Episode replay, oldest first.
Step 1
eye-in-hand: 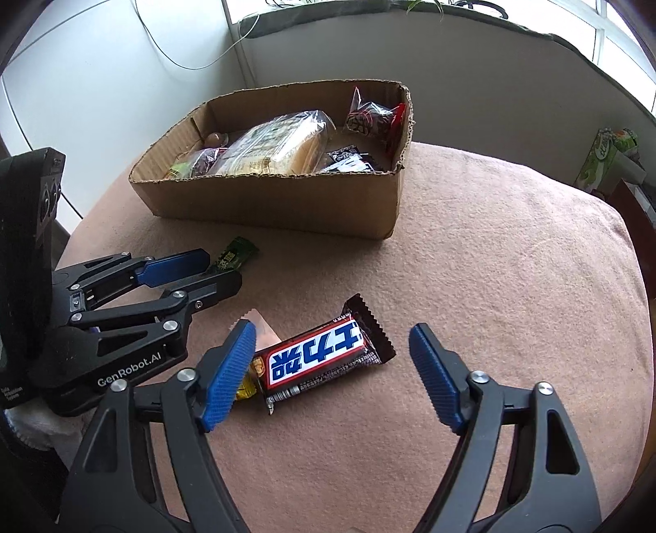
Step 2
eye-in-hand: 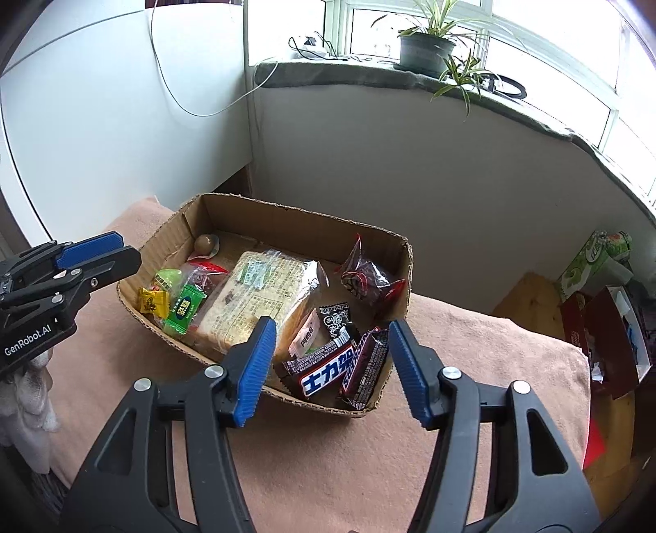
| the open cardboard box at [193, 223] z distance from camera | 28.2 centimeters |
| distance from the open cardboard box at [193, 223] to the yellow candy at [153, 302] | 11.6 centimeters |
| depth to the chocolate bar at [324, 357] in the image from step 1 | 12.0 centimeters |
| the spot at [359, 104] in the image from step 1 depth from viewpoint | 21.1 centimeters |
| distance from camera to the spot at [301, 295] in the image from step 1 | 16.3 centimeters |
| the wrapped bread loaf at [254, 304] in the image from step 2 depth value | 20.3 centimeters |
